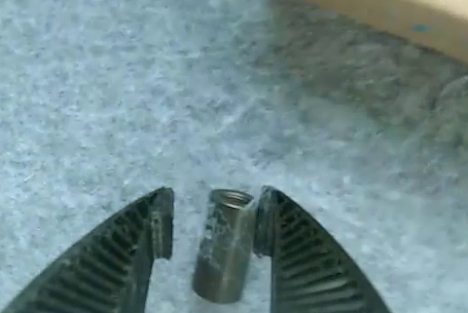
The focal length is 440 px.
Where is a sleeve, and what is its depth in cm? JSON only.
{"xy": [223, 258], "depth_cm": 14.3}
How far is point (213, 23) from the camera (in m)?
0.152
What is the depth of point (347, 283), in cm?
9.1
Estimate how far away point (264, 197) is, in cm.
12.8
